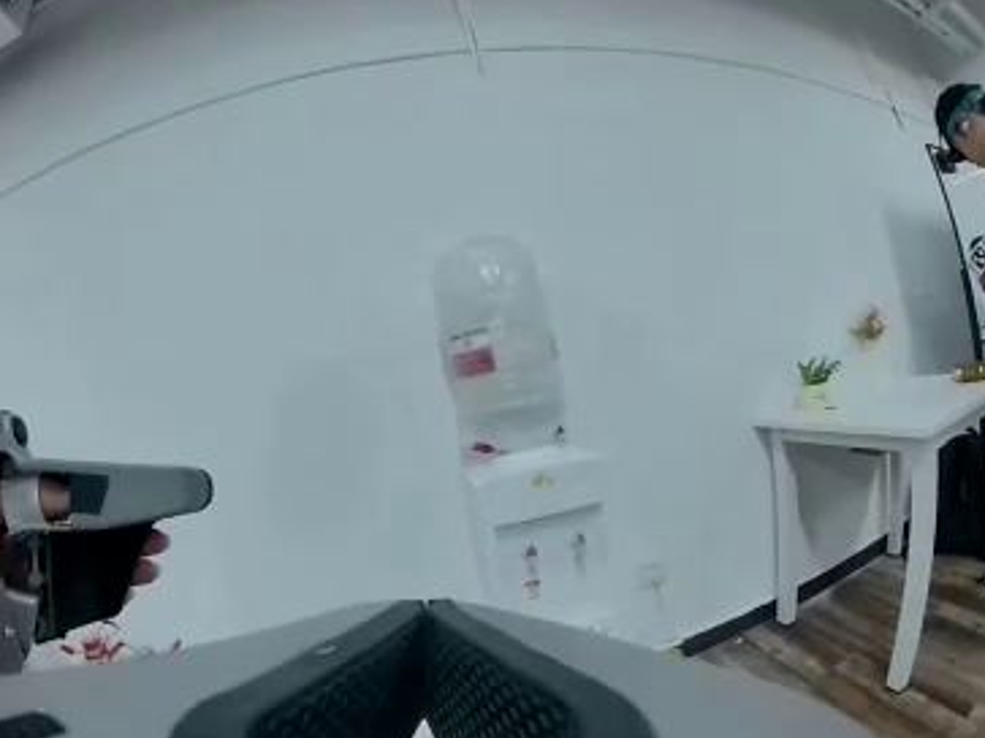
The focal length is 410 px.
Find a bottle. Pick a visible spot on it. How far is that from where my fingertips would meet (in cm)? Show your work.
Where the fingertips would meet: pixel (411, 589), depth ≈ 10.7 cm
Bottle: pixel (497, 340), depth ≈ 88.7 cm
Ahead = object depth − fingertip depth = 88.7 − 10.7 = 78.0 cm
Right of the fingertips ≈ 14.3 cm
Down from the fingertips ≈ -17.9 cm
Distance = √(ahead² + right² + down²) = √(78.0² + 14.3² + (-17.9)²) = 81.3 cm
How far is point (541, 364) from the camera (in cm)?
90.6
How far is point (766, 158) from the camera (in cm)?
121.9
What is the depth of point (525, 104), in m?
1.171
